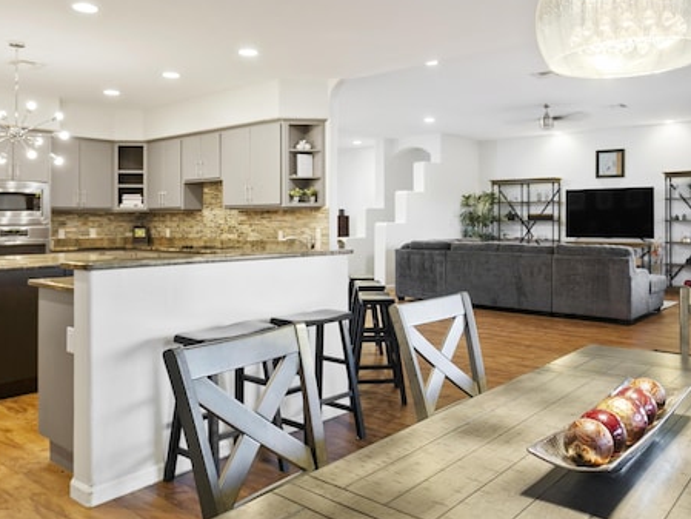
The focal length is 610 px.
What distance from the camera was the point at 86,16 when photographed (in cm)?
426

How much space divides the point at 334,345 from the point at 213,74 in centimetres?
333

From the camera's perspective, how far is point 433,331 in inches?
251

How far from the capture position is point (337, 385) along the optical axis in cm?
371

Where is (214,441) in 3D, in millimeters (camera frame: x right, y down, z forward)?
(-543, 757, 2556)

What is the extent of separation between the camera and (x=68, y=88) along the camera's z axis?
21.1 feet

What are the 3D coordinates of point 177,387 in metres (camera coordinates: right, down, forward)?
(-0.34, 0.26, 1.25)

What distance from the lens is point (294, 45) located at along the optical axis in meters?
4.90

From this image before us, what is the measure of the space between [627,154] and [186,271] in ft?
30.0

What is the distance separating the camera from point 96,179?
290 inches

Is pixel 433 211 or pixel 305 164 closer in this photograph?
pixel 305 164

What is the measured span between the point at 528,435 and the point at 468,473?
27 centimetres

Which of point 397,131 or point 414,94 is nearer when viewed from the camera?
point 414,94

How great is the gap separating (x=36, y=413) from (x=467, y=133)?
28.3ft

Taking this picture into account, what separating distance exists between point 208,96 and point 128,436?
4821 mm

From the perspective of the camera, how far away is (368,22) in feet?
14.2

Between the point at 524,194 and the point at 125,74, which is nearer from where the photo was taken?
the point at 125,74

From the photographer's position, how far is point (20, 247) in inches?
273

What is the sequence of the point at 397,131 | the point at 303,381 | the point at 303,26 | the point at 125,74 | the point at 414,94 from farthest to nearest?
the point at 397,131, the point at 414,94, the point at 125,74, the point at 303,26, the point at 303,381

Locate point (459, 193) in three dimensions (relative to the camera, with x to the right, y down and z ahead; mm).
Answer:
(2158, -1251, 11363)

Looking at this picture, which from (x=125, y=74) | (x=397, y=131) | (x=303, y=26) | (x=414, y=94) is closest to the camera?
(x=303, y=26)

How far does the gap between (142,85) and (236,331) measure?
14.0 ft

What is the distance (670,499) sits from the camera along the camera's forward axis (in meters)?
1.05
